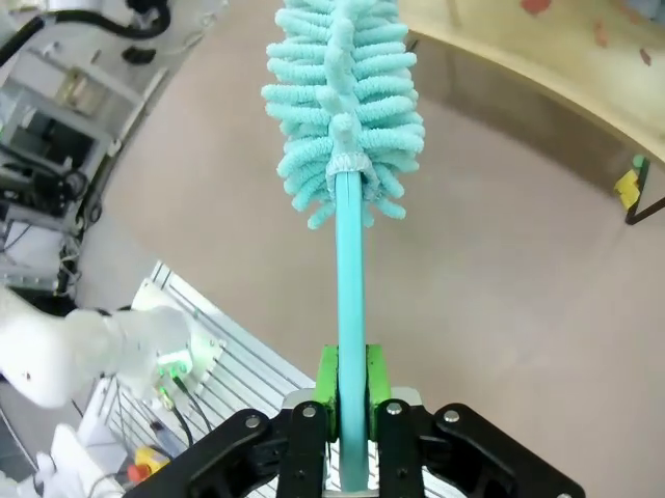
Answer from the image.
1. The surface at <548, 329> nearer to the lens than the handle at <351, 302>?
no
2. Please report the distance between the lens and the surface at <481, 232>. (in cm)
approximately 44.3cm
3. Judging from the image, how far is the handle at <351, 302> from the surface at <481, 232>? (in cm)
approximately 37.0cm
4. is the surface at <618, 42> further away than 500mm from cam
no
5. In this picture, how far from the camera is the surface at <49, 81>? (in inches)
approximately 80.8in
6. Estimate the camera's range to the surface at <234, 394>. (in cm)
approximately 65.9cm
